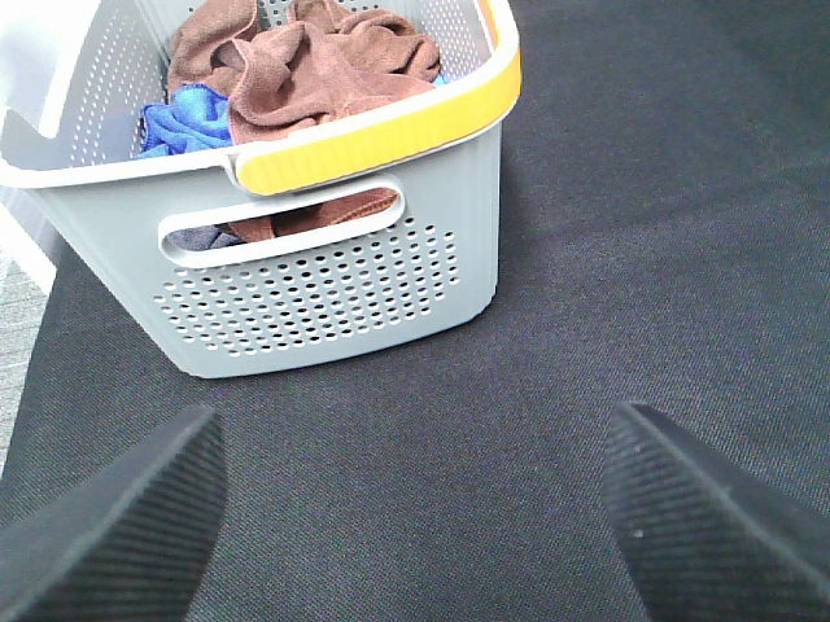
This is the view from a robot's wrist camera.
[request] Distance check: which is farther from the gripper's fingertips, the grey basket at pixel (324, 297) or the blue cloth at pixel (182, 122)?
[reply] The blue cloth
[request] Which side of the image would the blue cloth at pixel (182, 122) move toward on its way to the reddish-brown towel at pixel (319, 71), the left or the right?
[reply] Right
[request] Starting from the grey basket at pixel (324, 297), which way in the image do you go to reach the reddish-brown towel at pixel (319, 71): up or down?
[reply] Up
